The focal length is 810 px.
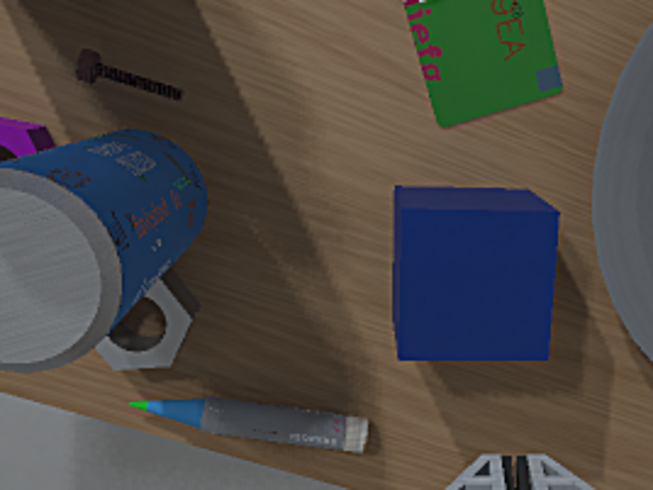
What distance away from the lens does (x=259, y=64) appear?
334mm

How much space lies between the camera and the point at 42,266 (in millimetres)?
215

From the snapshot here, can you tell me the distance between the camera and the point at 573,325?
13.81 inches

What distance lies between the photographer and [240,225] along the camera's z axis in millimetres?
348

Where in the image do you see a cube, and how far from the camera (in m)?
[473, 274], 0.289 m

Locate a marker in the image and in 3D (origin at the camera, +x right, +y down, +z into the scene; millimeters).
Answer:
(264, 422), at (-26, 77, 350)

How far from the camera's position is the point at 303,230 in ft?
1.14

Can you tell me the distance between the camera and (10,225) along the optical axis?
0.698 ft

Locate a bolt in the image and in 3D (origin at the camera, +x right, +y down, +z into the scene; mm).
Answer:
(93, 69), at (-85, -64, 329)

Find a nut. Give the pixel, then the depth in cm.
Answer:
[152,347], 34.0 cm

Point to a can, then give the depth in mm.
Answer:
[49, 247], 214 mm

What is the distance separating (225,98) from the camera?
0.34 m

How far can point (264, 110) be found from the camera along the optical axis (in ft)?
1.11
